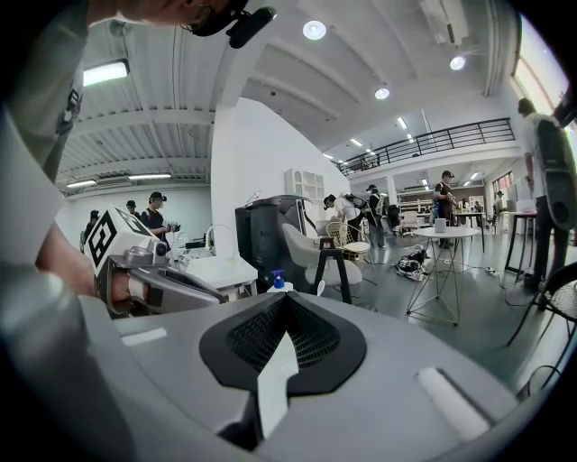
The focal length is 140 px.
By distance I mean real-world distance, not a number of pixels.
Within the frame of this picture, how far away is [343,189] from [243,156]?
9.605 feet

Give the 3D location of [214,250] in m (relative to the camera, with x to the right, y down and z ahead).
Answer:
(-0.948, 0.293, 1.577)

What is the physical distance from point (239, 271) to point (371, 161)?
21.934 feet

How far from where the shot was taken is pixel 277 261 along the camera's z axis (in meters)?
1.189

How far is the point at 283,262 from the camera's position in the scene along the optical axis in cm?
120.5

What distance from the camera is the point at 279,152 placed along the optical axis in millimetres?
2654

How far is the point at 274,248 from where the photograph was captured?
119.9 cm

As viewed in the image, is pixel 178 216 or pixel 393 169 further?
pixel 393 169

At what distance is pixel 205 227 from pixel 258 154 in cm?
288.3

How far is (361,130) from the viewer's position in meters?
4.739

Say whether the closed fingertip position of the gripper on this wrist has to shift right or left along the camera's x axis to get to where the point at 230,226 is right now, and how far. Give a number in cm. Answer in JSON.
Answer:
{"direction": "left", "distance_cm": 62.2}

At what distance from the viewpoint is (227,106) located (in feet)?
4.225

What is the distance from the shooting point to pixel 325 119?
499.2cm

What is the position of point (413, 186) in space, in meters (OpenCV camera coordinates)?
(5.579, -1.839, 4.756)

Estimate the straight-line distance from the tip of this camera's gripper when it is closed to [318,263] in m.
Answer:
0.652

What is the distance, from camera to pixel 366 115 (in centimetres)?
421.3

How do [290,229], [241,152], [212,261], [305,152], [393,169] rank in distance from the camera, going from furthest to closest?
[393,169] > [305,152] > [241,152] > [212,261] > [290,229]

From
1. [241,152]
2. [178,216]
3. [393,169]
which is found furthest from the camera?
[393,169]

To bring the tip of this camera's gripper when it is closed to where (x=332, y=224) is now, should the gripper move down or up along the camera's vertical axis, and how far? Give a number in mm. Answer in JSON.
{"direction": "up", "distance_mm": 88}

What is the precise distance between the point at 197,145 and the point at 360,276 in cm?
350.1

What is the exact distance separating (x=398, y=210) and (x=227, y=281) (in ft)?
17.713

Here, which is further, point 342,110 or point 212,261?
point 342,110

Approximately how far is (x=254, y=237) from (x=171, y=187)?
384.8cm

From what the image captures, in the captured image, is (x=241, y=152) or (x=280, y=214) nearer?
(x=280, y=214)

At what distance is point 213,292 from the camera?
0.422ft

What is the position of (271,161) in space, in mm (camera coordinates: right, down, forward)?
(-349, -1288, 2533)

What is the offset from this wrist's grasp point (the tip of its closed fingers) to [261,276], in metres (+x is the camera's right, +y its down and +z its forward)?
(-0.295, 0.472, 1.277)
